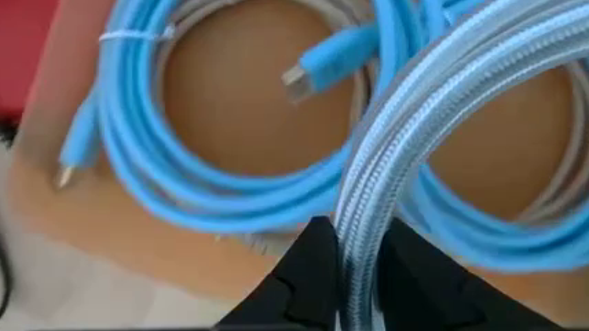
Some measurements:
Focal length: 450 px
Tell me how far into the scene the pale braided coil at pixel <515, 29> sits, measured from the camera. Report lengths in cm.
It's roughly 7.2 cm from the lens.
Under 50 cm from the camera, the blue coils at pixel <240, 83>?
yes
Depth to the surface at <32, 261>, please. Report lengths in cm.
Looks like 22.5 cm.
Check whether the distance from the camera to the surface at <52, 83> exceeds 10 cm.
yes
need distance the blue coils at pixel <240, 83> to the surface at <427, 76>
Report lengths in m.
It comes to 0.131 m.
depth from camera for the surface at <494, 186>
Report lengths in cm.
The camera is 19.6 cm from the surface at <494, 186>.
